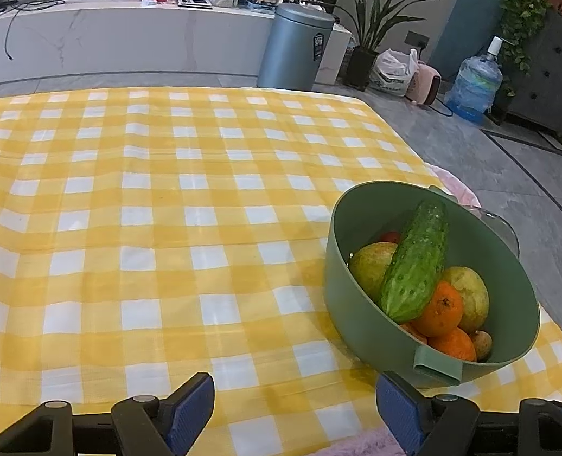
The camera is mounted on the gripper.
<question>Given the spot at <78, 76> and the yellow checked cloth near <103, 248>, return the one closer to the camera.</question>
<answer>the yellow checked cloth near <103, 248></answer>
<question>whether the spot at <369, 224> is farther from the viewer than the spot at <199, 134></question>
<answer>no</answer>
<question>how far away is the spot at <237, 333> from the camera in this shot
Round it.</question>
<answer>about 29 centimetres</answer>
